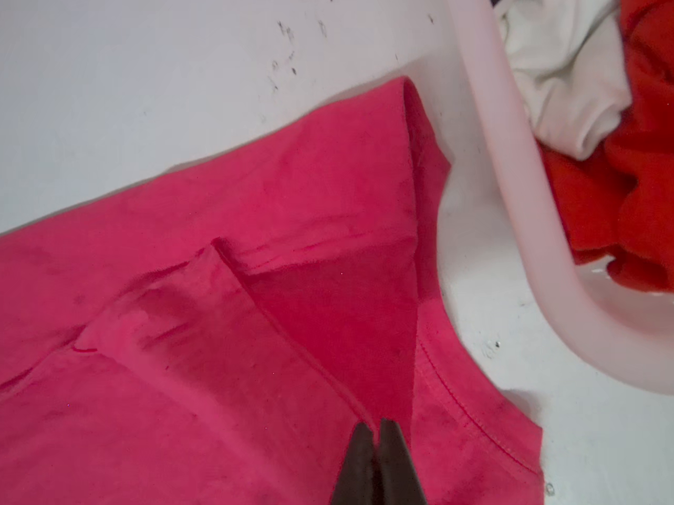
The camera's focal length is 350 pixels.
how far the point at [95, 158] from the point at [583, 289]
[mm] 320 millimetres
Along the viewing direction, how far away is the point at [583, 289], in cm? 9.2 centimetres
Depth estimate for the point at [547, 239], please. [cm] 9.5 centimetres
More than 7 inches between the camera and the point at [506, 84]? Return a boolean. false
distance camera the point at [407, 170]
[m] 0.209 metres
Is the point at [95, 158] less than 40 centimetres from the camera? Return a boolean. true
